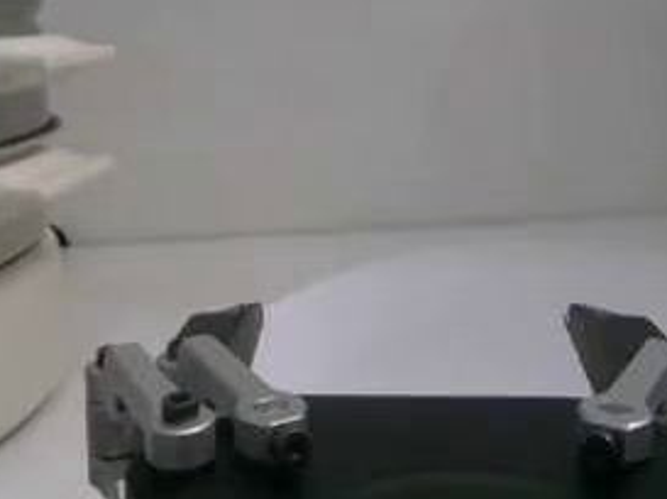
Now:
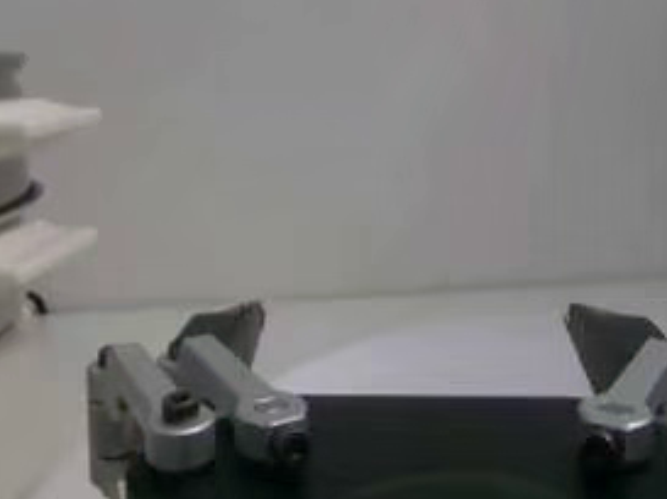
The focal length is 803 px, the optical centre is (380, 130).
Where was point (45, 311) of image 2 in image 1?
[67, 244]
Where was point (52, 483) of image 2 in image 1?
[77, 390]
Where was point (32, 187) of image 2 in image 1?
[53, 119]
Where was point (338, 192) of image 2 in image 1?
[343, 130]
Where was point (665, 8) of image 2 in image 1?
out of view
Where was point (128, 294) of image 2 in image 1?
[144, 228]
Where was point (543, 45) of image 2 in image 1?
out of view
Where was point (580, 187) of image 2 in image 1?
[577, 125]
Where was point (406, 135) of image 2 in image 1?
[409, 75]
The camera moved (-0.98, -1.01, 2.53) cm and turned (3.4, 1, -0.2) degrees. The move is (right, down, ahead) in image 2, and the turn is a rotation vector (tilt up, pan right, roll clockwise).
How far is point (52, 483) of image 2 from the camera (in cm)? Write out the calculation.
Same point in image 1: (77, 390)
Lens distortion: small
With the camera's turn undone = (77, 390) rotated by (-3.4, -1, 0.2) degrees = (53, 445)
Shift in y = 445 − 483 = -38 px
Pixels from centre = 445 − 130 = 315 px
Depth = (focal length × move down − pixels from centre × move ahead) ÷ shift = (803 × (-1.01) − 315 × 2.53) ÷ (-38) = (-811.03 − 796.95) ÷ (-38) = -1607.98 ÷ (-38) = 42.3 cm
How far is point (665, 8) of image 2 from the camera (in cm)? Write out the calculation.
Same point in image 1: out of view, so can't triangulate
Depth by eye ≈ 67.0 cm
